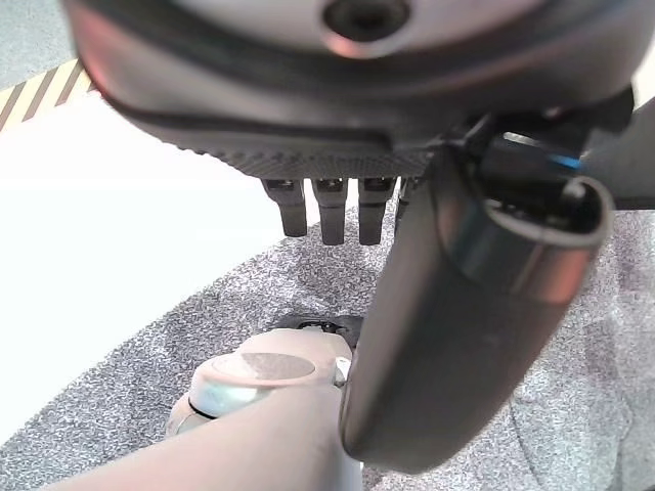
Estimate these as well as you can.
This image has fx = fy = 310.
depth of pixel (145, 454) Looks like 0.087 meters.
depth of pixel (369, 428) Looks like 0.088 meters.
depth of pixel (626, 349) Looks like 0.525 meters.
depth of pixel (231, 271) Looks like 0.492 meters.
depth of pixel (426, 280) Looks like 0.063 meters.
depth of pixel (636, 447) Looks like 0.505 meters.
